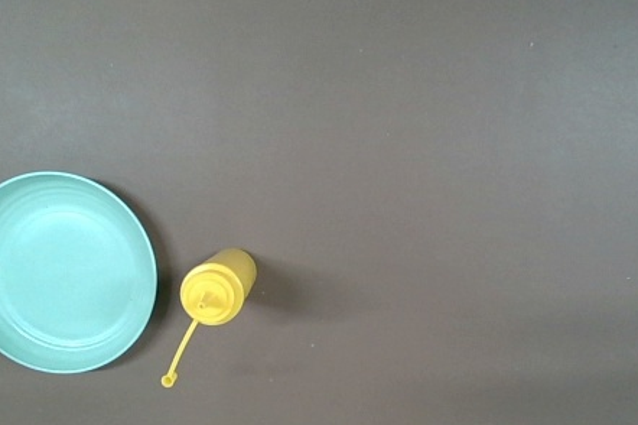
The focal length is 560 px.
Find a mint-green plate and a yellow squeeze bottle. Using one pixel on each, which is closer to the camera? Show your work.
Mint-green plate: pixel (57, 269), depth ≈ 56.1 cm
Yellow squeeze bottle: pixel (217, 285), depth ≈ 40.8 cm
Depths: 40.8 < 56.1
Closer: yellow squeeze bottle
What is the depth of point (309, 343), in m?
0.570
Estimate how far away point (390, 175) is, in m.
0.539
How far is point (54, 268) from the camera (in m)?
0.560
